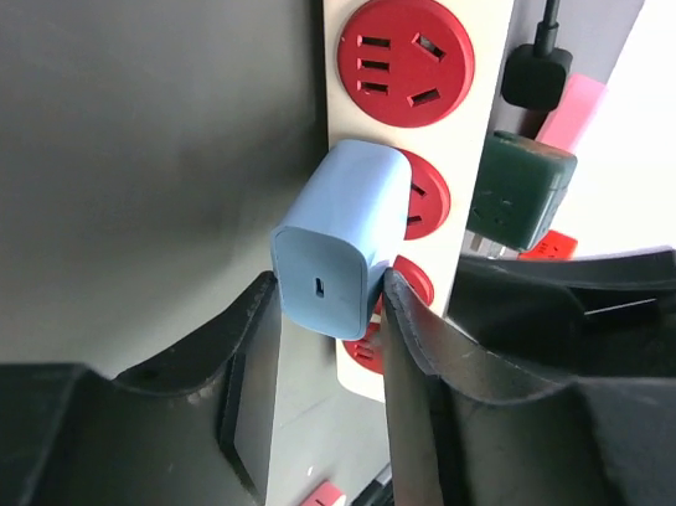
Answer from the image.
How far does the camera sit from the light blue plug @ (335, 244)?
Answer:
I'd say 4.8 inches.
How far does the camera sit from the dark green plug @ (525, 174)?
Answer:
I'd say 11.0 inches.
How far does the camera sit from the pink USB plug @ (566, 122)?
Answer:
I'd say 14.1 inches.
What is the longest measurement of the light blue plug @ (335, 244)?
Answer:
2.3 inches, roughly.
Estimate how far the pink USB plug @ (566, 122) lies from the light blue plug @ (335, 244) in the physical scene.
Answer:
Somewhere around 12.1 inches.
